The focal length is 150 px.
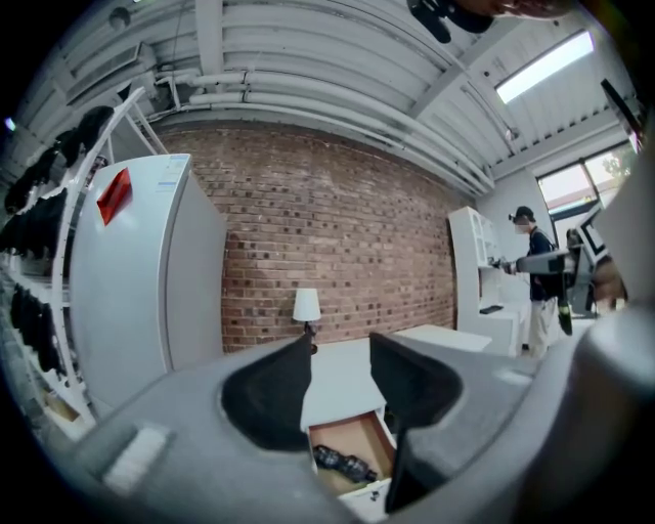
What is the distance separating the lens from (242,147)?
0.916m

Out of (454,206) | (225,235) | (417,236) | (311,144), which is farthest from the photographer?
(454,206)

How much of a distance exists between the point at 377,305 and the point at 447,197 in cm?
173.8

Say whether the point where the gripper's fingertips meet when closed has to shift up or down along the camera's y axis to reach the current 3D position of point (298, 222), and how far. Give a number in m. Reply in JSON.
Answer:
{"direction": "up", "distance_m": 0.299}

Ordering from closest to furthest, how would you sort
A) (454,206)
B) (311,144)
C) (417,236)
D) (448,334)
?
(448,334) < (311,144) < (417,236) < (454,206)

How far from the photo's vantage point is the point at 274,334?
2.793 ft

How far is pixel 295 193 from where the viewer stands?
101.1 centimetres

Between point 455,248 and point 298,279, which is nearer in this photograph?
point 298,279

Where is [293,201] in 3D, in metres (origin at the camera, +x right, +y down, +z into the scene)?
(-0.280, -0.401, 1.001)

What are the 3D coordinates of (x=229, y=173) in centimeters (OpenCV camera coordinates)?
(-72.6, -60.0, 87.2)

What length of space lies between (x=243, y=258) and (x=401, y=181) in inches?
61.14

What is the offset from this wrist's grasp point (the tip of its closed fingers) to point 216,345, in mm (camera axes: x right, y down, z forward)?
(-600, 380, 496)

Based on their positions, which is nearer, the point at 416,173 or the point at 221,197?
the point at 221,197

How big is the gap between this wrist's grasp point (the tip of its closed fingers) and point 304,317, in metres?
0.736

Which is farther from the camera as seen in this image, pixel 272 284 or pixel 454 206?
pixel 454 206

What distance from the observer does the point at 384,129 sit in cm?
109.3

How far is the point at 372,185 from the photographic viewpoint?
48.99 inches

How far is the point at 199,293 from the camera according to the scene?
484mm

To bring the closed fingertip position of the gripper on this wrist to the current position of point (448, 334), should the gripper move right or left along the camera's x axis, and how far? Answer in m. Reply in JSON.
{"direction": "right", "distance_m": 0.829}

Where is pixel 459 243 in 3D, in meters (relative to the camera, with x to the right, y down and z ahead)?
(1.341, -0.176, 1.391)

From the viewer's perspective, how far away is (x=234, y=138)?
2.960 feet

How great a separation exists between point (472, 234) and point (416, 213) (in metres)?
0.642

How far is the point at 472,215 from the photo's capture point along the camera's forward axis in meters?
1.284

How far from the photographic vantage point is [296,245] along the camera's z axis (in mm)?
971

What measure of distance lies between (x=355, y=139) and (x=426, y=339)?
181.4 cm

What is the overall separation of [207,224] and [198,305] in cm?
32.9

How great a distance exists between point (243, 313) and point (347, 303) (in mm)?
669
